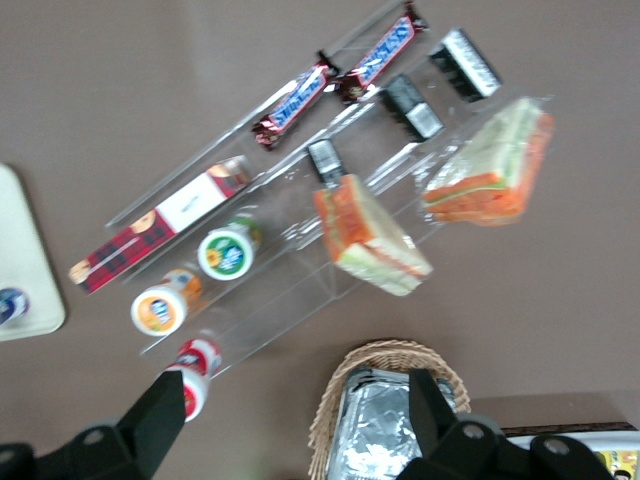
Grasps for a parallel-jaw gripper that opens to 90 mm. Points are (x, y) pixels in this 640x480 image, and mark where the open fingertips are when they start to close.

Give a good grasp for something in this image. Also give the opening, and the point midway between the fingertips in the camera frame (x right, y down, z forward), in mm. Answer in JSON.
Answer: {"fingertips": [[388, 128], [425, 94]], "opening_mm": 55, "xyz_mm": [92, -145, 431]}

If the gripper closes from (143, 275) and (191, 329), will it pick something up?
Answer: Yes

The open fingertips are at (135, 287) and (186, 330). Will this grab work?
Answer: Yes

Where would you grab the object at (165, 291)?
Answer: [[143, 281], [191, 324]]

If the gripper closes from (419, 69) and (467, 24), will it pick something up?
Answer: Yes

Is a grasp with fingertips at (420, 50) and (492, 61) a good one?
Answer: Yes

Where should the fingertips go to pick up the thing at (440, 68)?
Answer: [[440, 102], [489, 44]]

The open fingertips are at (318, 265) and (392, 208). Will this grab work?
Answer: Yes

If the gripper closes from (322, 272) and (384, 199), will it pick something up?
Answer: Yes

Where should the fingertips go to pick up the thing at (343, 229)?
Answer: [[331, 276], [408, 229]]

